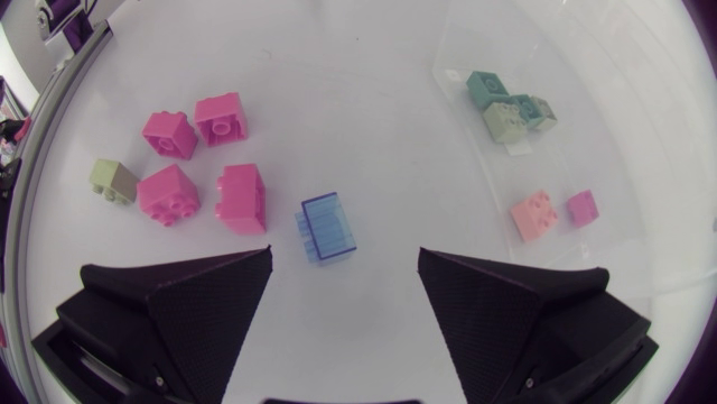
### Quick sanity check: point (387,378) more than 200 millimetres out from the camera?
Nope.

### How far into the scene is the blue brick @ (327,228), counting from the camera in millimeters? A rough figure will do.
123 millimetres.

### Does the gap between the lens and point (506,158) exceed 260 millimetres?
Nope.

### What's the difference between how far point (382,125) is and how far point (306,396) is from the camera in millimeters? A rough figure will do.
81 millimetres.

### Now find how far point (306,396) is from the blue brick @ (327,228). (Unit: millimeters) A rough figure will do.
103 millimetres.

